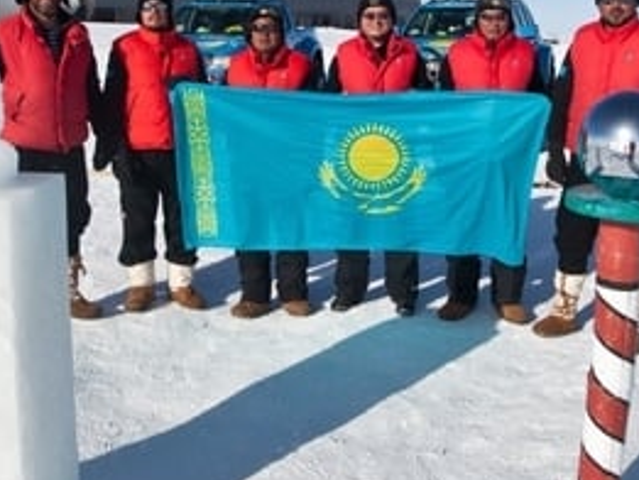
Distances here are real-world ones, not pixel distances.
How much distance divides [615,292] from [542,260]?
13.0ft

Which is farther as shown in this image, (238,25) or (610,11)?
(238,25)

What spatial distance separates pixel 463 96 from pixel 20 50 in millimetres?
2571

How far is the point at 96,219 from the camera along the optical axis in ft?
24.4

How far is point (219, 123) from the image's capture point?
182 inches

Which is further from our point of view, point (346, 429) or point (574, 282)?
point (574, 282)

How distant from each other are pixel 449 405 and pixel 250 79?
7.69ft

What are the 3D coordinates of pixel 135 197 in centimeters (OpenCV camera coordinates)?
(-111, -29, 487)

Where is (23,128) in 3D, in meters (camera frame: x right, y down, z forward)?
(-1.69, -0.67, 4.61)

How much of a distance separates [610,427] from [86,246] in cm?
486

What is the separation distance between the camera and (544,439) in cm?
341

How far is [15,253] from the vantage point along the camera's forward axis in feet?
7.54

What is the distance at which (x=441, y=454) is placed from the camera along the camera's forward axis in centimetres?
332

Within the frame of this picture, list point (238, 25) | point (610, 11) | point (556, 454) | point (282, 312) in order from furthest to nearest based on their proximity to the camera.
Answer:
point (238, 25) → point (282, 312) → point (610, 11) → point (556, 454)

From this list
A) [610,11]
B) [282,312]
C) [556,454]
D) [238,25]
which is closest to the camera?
[556,454]

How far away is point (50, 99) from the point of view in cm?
460

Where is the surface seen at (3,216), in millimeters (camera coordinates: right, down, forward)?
(-862, -78, 2241)

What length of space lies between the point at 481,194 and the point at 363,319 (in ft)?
3.53

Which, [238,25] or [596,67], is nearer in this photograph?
[596,67]

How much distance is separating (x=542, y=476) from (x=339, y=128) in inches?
90.5

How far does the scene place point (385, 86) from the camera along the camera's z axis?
4.66 m

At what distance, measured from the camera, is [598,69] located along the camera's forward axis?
414cm

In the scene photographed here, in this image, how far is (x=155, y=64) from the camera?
183 inches
